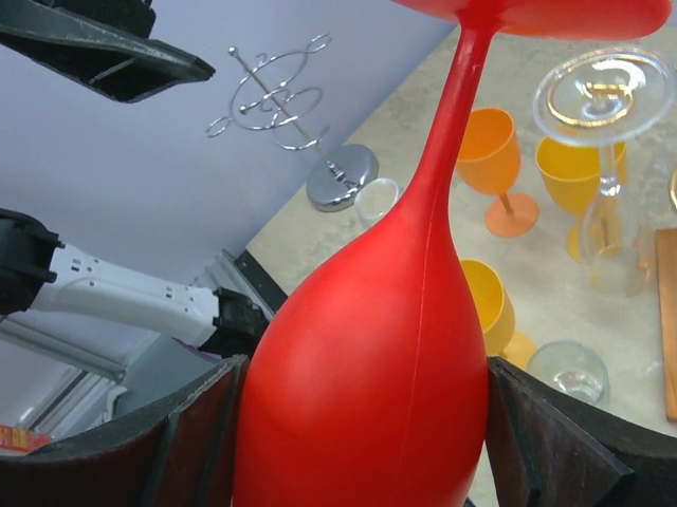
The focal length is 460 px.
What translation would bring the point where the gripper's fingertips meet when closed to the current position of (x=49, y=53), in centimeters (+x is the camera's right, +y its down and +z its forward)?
(-15.0, -12.6, 8.7)

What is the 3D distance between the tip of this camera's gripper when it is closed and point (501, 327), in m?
0.29

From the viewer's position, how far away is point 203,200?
0.86 m

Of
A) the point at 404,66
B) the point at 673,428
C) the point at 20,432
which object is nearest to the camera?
the point at 673,428

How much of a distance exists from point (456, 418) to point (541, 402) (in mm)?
27

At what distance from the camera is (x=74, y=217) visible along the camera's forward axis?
763 mm

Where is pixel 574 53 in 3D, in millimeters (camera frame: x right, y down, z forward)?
(380, -322, 711)

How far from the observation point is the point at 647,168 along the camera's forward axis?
55.0 centimetres

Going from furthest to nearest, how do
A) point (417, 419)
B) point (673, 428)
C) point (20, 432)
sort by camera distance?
point (20, 432)
point (673, 428)
point (417, 419)

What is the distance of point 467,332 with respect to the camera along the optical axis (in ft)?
0.37

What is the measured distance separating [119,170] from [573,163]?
672 millimetres

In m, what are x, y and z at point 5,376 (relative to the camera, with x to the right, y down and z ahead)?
(-0.628, 0.234, 0.906)

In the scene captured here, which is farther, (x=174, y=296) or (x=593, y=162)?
(x=174, y=296)

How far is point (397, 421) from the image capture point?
101 mm

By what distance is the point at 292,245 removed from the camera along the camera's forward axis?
2.739 feet

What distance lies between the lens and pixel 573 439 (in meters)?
0.06

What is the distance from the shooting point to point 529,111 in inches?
27.55

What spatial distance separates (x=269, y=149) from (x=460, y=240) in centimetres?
42.3

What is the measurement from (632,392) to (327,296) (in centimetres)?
46.8

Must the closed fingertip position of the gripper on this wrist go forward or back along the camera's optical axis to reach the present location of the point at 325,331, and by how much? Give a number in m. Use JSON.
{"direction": "back", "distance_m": 0.042}

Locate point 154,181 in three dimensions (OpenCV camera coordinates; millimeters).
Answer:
(-309, -122, 802)

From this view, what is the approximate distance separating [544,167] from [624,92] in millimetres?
241

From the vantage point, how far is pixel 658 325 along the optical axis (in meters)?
0.46

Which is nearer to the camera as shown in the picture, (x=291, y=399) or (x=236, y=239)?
(x=291, y=399)

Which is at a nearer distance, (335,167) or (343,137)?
(335,167)

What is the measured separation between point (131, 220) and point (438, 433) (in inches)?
31.79

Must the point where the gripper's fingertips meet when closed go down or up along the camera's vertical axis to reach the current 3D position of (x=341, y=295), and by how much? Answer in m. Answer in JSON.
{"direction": "up", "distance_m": 0.018}
